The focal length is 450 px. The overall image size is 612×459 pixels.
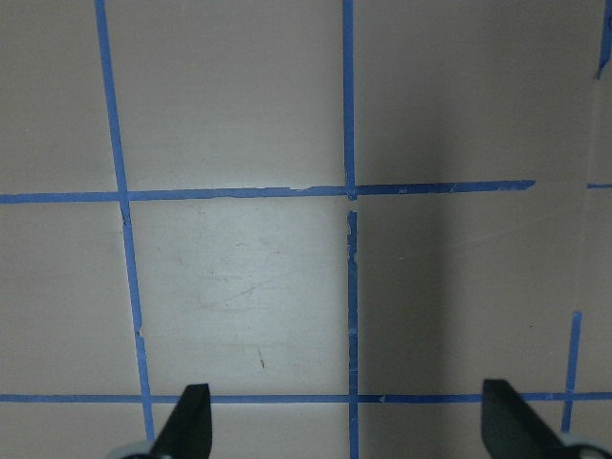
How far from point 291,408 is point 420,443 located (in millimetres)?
158

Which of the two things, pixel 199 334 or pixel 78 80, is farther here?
pixel 199 334

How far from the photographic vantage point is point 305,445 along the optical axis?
0.531 metres

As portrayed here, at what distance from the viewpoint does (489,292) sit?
0.477m

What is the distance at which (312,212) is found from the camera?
0.461m

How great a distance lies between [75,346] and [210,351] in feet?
0.513

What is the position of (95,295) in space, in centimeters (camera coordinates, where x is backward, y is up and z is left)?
(-49.2, -7.2, 24.1)

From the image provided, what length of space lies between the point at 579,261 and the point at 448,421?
232 mm

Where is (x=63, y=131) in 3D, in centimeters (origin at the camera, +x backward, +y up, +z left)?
(-44.8, 10.0, 25.2)

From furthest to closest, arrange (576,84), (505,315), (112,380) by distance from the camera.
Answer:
(112,380)
(505,315)
(576,84)

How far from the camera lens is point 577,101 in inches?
16.70

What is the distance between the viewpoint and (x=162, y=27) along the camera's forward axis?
0.419 metres

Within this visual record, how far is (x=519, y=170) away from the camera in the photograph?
1.453ft

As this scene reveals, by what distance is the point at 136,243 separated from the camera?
1.561 feet

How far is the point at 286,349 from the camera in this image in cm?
50.0

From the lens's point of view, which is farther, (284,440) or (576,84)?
(284,440)

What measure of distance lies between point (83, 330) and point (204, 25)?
0.354 m

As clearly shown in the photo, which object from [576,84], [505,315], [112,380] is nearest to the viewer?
[576,84]

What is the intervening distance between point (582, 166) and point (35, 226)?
1.856 feet

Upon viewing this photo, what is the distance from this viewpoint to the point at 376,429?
0.523 metres

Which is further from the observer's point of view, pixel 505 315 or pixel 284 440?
pixel 284 440

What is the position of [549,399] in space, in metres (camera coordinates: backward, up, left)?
(-0.508, -0.192, -0.269)

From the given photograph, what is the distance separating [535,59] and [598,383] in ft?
1.188
